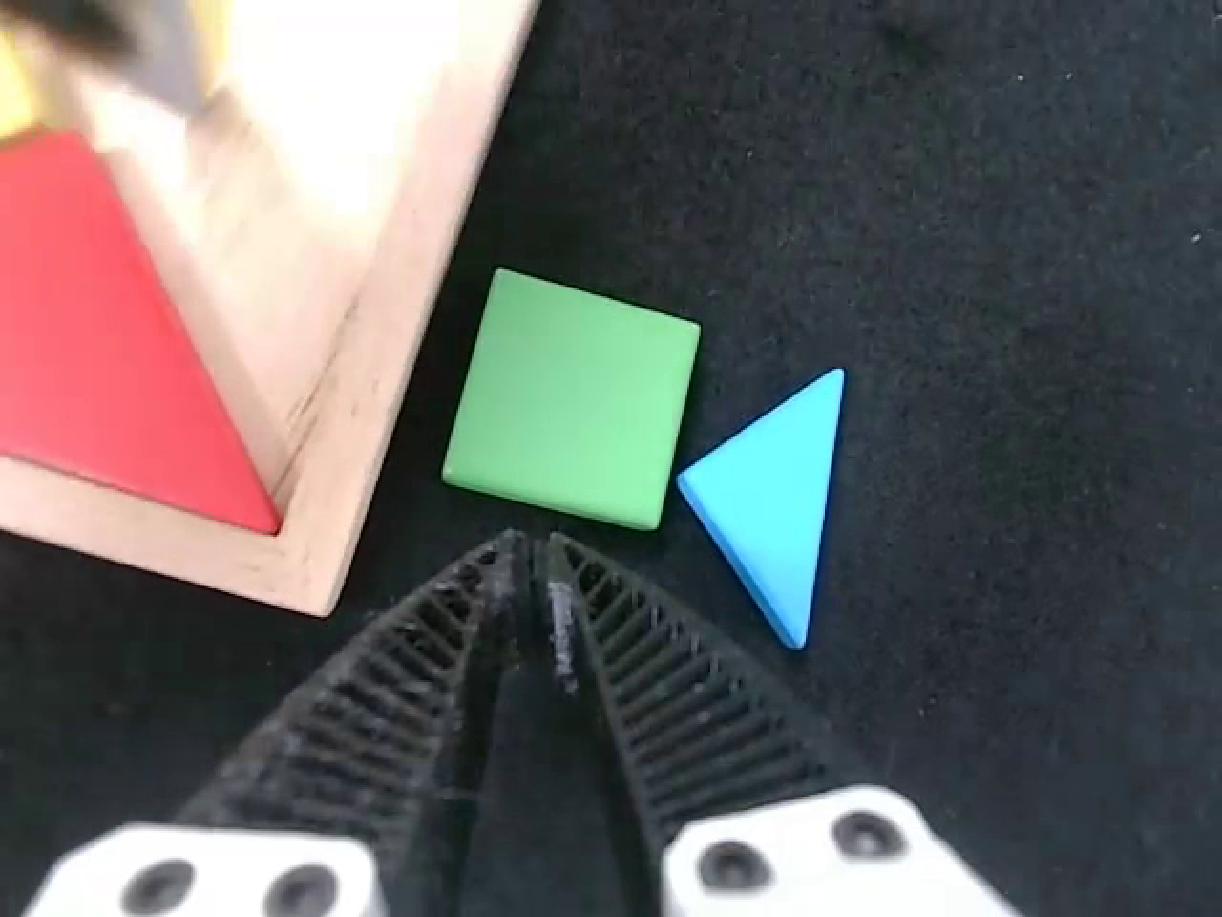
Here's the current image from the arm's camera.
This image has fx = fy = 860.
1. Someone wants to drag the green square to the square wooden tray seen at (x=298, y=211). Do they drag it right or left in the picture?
Left
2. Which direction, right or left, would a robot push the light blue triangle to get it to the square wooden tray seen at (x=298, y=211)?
Left
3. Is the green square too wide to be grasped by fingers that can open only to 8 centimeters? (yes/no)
No
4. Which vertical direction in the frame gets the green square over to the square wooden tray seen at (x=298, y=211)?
Up
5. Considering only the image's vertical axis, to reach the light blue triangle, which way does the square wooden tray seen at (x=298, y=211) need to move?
Down
